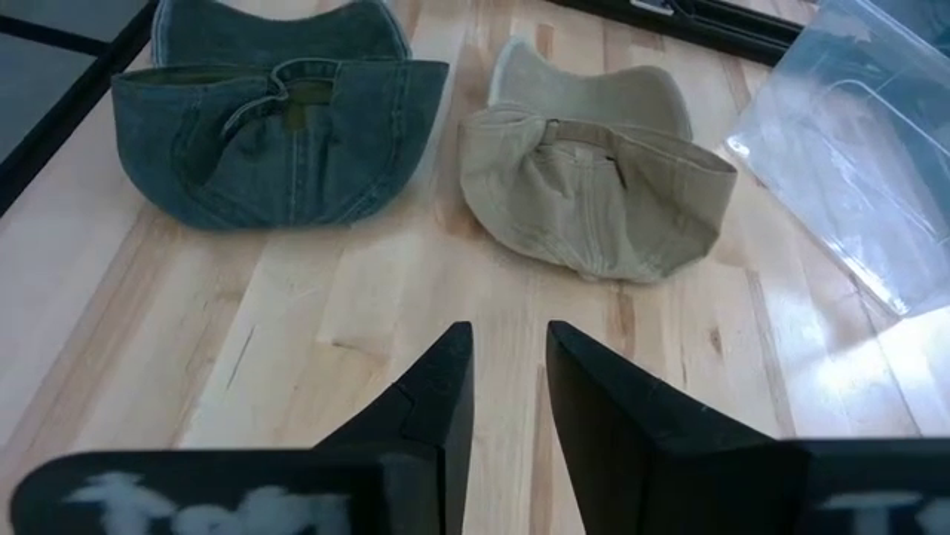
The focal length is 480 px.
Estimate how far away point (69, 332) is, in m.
0.25
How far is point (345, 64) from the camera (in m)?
0.35
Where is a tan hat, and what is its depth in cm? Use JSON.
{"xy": [625, 97], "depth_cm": 40.9}
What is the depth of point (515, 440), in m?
0.27
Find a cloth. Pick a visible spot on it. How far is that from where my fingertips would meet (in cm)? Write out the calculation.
Where the fingertips would meet: pixel (519, 349), depth ≈ 10.9 cm
Cloth: pixel (205, 31), depth ≈ 34.0 cm
Forward = object depth - fingertip depth = 34.0 - 10.9 = 23.1 cm
Right of the fingertips ≈ -20.1 cm
Down from the fingertips ≈ -18.6 cm
Straight-line distance = √(forward² + right² + down²) = √(23.1² + (-20.1)² + (-18.6)²) = 35.8 cm
